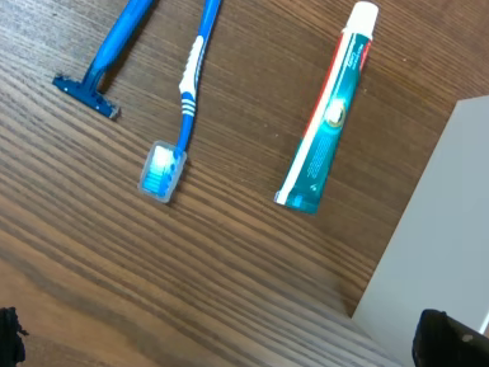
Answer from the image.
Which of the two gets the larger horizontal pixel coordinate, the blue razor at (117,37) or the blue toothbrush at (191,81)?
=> The blue toothbrush
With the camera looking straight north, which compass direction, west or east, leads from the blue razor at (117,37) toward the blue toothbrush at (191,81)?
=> East
